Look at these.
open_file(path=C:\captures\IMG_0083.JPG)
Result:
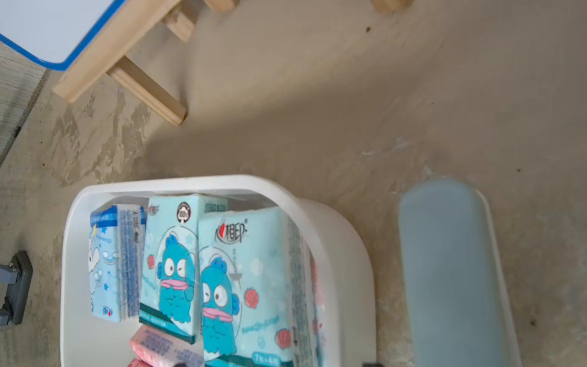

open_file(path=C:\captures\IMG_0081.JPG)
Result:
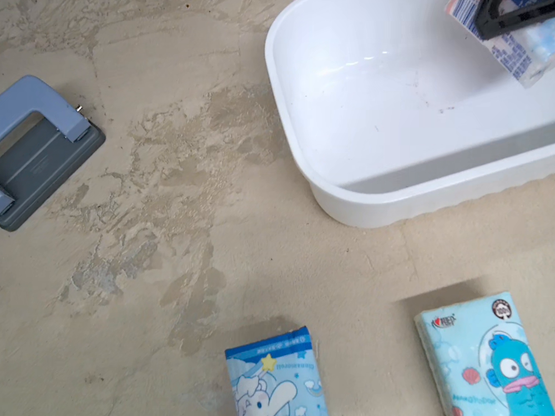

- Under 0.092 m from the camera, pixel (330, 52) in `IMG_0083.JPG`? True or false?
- False.
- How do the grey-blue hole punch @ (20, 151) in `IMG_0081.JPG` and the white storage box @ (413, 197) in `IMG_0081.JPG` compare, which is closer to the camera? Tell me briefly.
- The white storage box, I think.
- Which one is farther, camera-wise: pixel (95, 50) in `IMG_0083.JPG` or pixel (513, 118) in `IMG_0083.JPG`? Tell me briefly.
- Pixel (95, 50) in `IMG_0083.JPG`, it's more distant.
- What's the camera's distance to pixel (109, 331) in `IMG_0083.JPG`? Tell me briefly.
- 0.260 m or so.
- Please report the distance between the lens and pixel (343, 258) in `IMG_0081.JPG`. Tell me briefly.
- 0.252 m, roughly.
